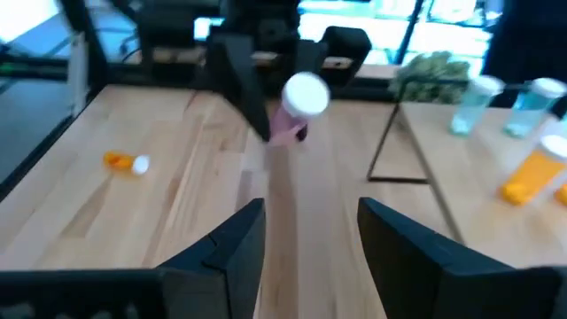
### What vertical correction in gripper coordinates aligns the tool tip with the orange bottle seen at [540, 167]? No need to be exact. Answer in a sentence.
For the arm to point straight at the orange bottle seen at [540, 167], its up/down shift in the gripper's frame is 1 in down.

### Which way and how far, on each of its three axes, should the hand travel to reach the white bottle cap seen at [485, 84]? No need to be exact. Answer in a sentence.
The white bottle cap seen at [485, 84] is 7 in right, 1 in up and 8 in forward.

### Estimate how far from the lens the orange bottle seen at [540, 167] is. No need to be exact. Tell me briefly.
Somewhere near 9 in.

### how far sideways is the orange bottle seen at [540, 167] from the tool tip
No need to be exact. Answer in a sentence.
My estimate is 7 in right.

